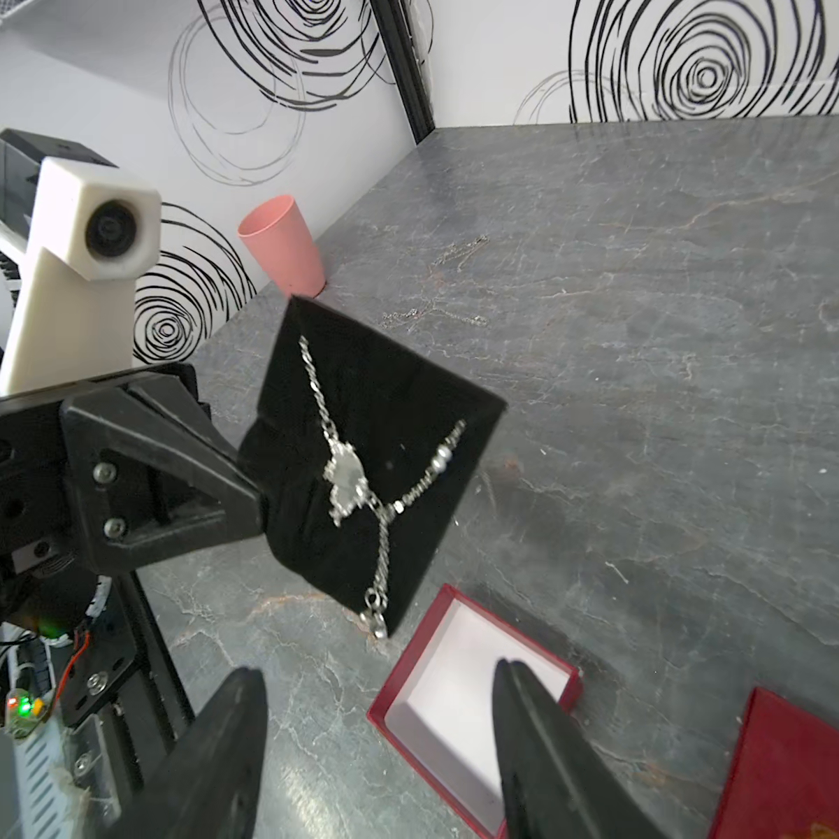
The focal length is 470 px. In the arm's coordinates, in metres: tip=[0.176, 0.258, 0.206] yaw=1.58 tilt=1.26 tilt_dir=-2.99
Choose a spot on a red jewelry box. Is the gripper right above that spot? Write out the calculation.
Red jewelry box: pixel (431, 712)
Going straight down, the gripper lands at: (546, 811)
Offset right in the image ≈ -0.056 m
Offset up in the image ≈ 0.045 m
Image right, in the arm's axes = (cos(yaw), sin(yaw)) = (cos(1.58), sin(1.58)) = (-0.009, 1.000)
Image up, in the arm's axes = (-sin(yaw), cos(yaw)) = (-1.000, -0.009)
Move = offset right · image right + offset up · image up = -0.056 · (-0.009, 1.000) + 0.045 · (-1.000, -0.009) = (-0.044, -0.056) m
Goal = tip + move = (0.176, 0.258) + (-0.044, -0.056) = (0.132, 0.202) m
Length of the move = √((-0.044)² + (-0.056)²) = 0.071 m
Lined up (within 0.02 m)? 0.071 ≥ 0.02, so no
